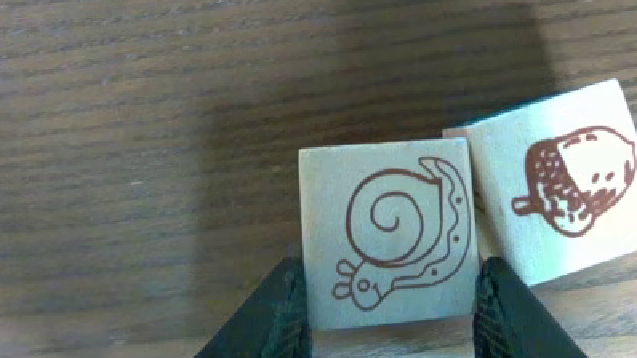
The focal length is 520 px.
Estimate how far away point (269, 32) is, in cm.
12.1
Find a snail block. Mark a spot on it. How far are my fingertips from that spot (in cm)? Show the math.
Where the fingertips would meet: at (386, 287), depth ≈ 9.5 cm
Snail block: at (389, 243), depth ≈ 8.8 cm
Ahead = object depth - fingertip depth = 8.8 - 9.5 = -0.7 cm
Right of the fingertips ≈ 0.1 cm
Down from the fingertips ≈ -1.0 cm
Distance = √(ahead² + right² + down²) = √((-0.7)² + 0.1² + (-1.0)²) = 1.2 cm
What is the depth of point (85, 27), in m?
0.118
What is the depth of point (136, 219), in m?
0.115
